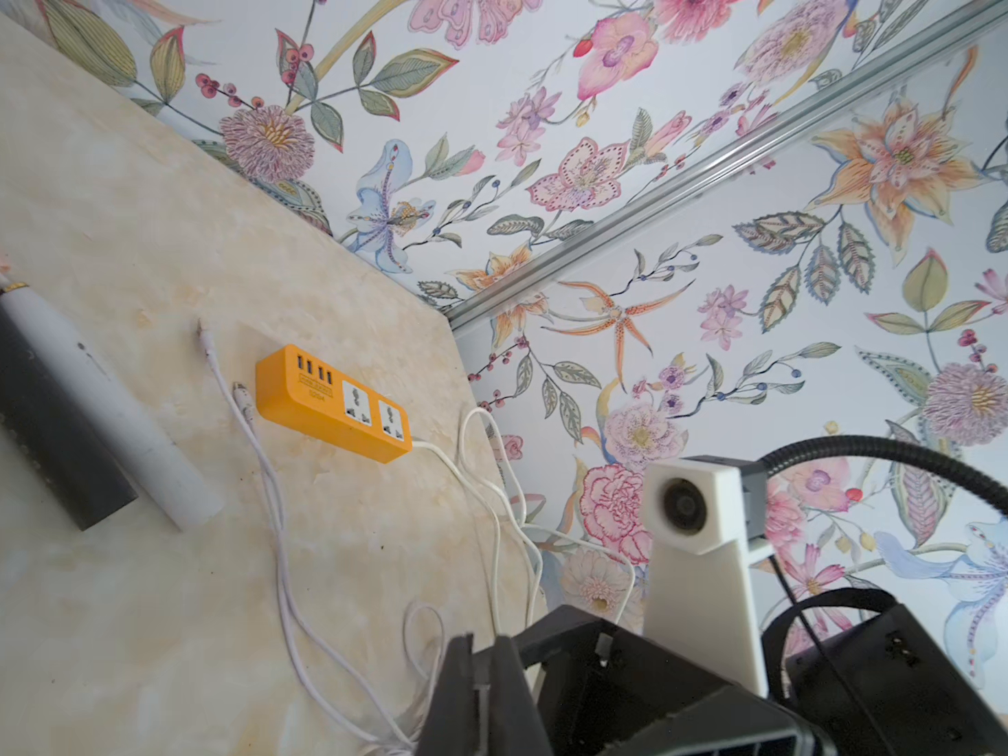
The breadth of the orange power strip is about 5.6cm.
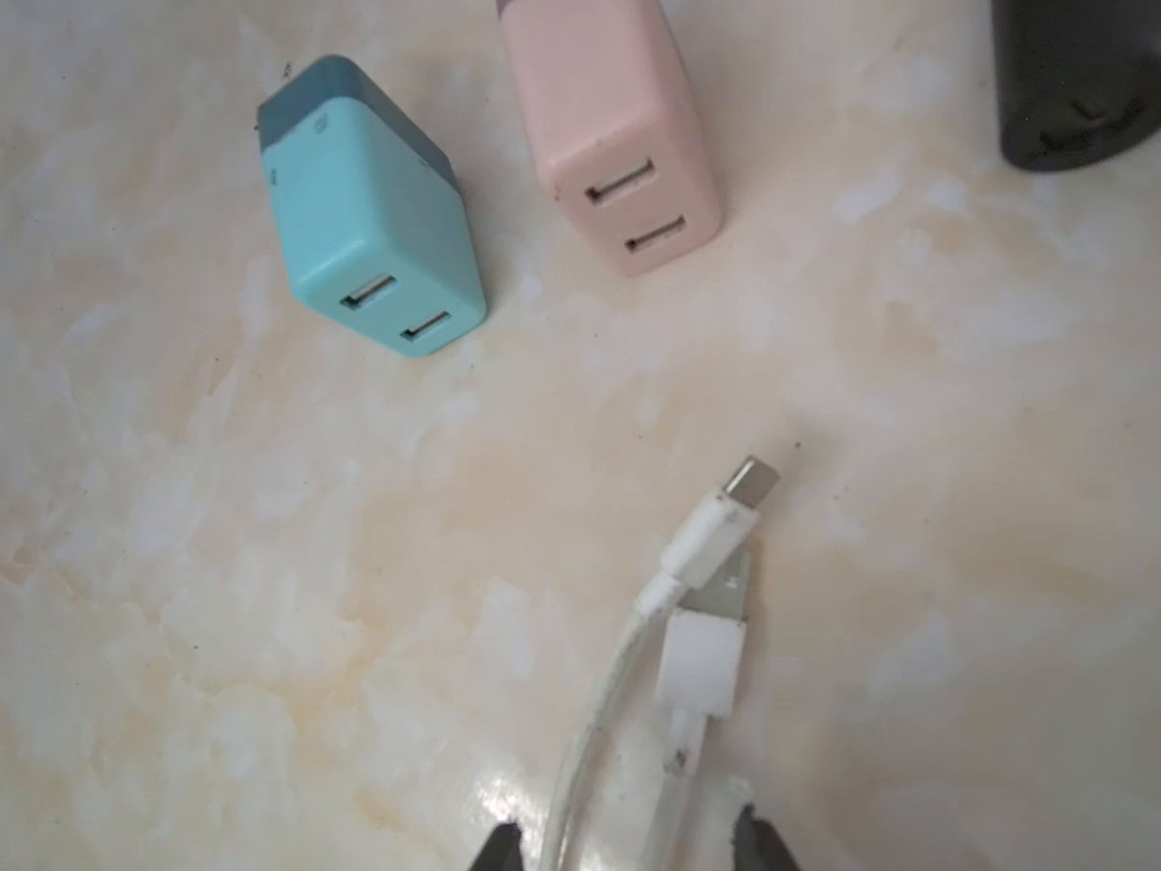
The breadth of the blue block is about 4.1cm.
